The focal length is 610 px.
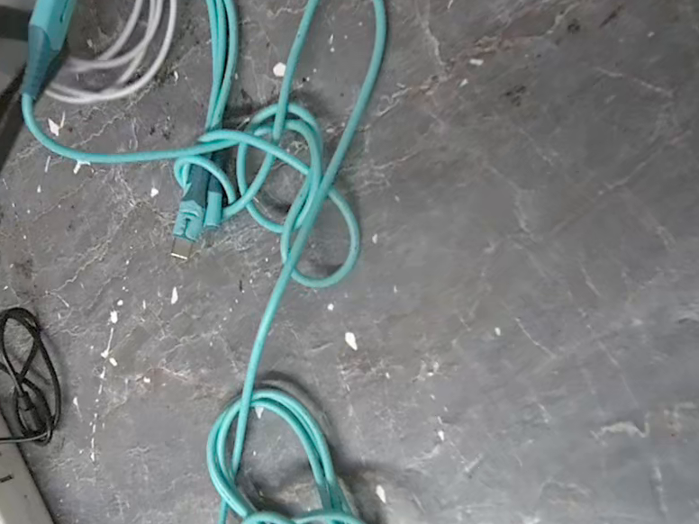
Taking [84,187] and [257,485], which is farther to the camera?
[84,187]

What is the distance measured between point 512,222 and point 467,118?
3.8 centimetres

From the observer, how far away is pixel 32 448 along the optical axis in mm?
296

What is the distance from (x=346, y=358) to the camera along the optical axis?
0.784 ft

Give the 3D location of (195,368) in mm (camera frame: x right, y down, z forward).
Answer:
(-70, 45, 262)

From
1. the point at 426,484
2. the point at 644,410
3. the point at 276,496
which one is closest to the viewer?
the point at 644,410

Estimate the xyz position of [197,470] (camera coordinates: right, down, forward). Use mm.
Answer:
(-70, 88, 261)

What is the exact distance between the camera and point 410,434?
0.231 meters

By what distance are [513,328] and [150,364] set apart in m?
0.159

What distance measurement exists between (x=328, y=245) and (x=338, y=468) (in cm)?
8.4

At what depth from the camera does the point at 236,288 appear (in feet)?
0.838

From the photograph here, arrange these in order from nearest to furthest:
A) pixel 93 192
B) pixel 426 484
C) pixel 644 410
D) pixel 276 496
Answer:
pixel 644 410 → pixel 426 484 → pixel 276 496 → pixel 93 192

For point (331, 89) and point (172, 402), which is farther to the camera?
point (172, 402)

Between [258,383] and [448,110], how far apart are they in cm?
12.6

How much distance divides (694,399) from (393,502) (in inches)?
4.18

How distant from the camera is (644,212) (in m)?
0.207

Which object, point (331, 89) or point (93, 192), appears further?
point (93, 192)

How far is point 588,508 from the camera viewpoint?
0.211 meters

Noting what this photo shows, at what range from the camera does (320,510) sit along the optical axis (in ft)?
0.734

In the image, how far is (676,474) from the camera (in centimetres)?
20.3

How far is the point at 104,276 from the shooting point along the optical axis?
0.914 ft

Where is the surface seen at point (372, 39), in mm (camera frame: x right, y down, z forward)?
(6, -78, 236)
